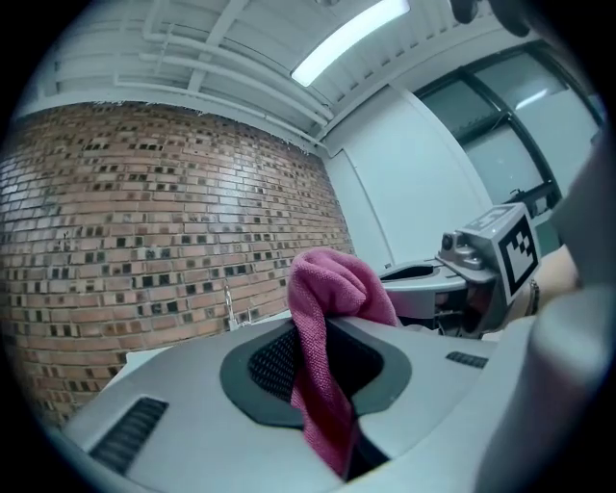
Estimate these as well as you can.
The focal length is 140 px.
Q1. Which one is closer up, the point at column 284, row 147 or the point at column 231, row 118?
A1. The point at column 231, row 118, it seems.

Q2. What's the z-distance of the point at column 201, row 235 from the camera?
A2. Close to 64.3 cm.

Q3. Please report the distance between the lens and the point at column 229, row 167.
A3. The camera is 87.5 cm from the point at column 229, row 167.

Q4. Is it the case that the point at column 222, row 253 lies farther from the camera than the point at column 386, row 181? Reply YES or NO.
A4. NO.

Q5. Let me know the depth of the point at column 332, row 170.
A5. Somewhere near 184.4 cm.

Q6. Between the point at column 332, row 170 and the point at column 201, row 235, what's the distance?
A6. Roughly 176.7 cm in a straight line.

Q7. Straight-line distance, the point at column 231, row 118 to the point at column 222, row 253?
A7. That's roughly 131.3 cm.

